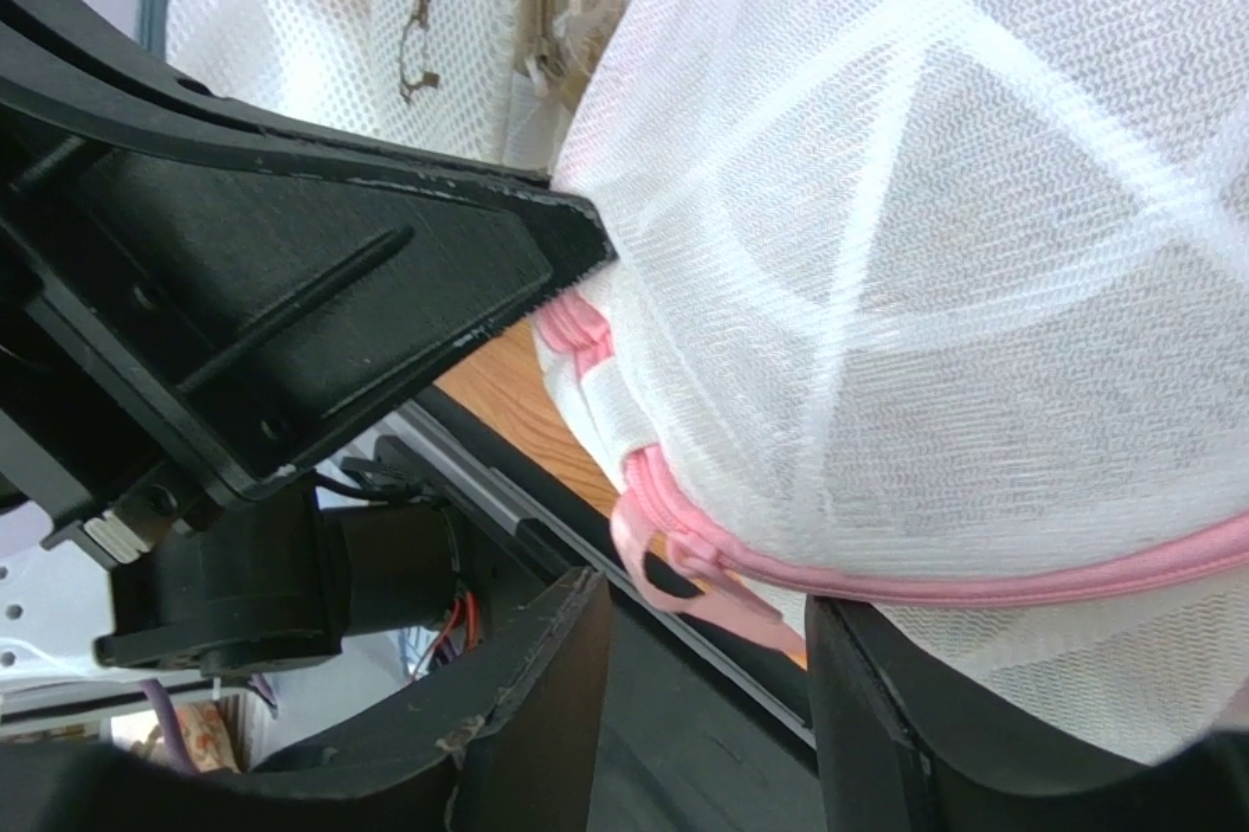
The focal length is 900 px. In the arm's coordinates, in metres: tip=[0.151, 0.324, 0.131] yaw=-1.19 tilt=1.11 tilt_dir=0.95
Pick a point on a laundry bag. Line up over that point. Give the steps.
Laundry bag: pixel (1071, 356)
Going straight down, the gripper lands at: (720, 597)
Gap right in the image ~ 0.057 m
Gap up in the image ~ 0.035 m
Image right, in the arm's axes = (cos(yaw), sin(yaw)) = (cos(-1.19), sin(-1.19)) = (0.372, -0.928)
Image up, in the arm's axes = (-sin(yaw), cos(yaw)) = (0.928, 0.372)
Move = gap right * image right + gap up * image up = 0.057 * (0.372, -0.928) + 0.035 * (0.928, 0.372) = (0.054, -0.040) m
New position = tip + move = (0.151, 0.324) + (0.054, -0.040) = (0.205, 0.284) m
Distance to move = sqrt(0.054**2 + (-0.040)**2) = 0.067 m
Lined up already (within 0.02 m)? 0.067 >= 0.02, so no
